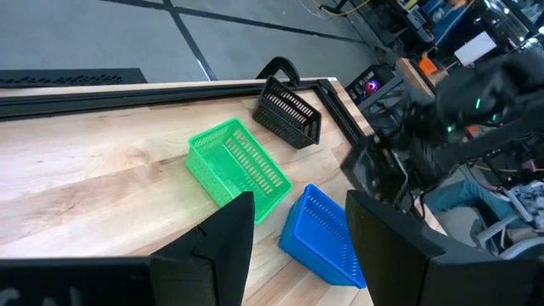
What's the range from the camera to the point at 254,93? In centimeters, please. 62.2 centimeters
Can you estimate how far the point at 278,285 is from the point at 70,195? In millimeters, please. 300 millimeters
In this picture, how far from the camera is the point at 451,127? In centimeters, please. 43.7 centimeters
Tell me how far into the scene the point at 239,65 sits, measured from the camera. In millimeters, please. 2172 millimeters
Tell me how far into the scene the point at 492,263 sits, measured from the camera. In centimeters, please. 4.3 centimeters
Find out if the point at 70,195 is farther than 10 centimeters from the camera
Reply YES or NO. YES
